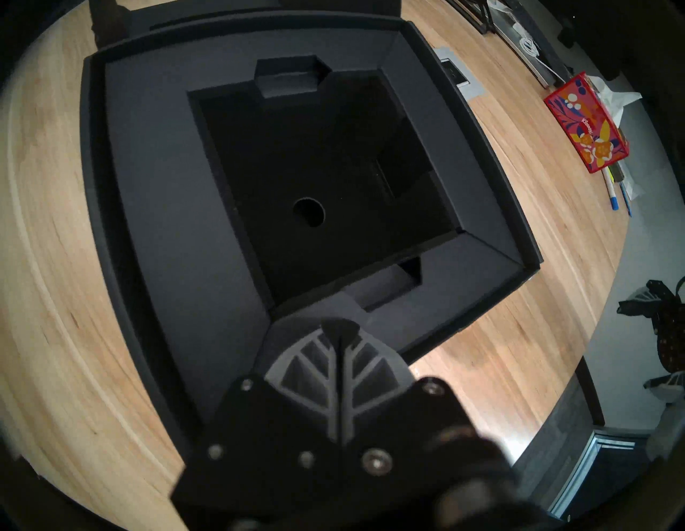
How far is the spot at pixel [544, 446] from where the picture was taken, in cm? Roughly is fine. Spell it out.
One hundred twenty-six centimetres

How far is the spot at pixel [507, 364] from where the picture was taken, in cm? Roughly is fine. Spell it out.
Thirty-three centimetres

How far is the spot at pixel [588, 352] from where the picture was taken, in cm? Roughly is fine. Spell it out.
One hundred thirty-two centimetres

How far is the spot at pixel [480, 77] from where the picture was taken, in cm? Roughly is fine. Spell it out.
Forty-five centimetres

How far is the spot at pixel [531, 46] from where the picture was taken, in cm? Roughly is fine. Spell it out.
Fifty-seven centimetres

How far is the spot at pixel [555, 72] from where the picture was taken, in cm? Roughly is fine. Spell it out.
Fifty-eight centimetres

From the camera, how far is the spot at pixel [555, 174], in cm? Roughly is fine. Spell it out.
Forty-seven centimetres

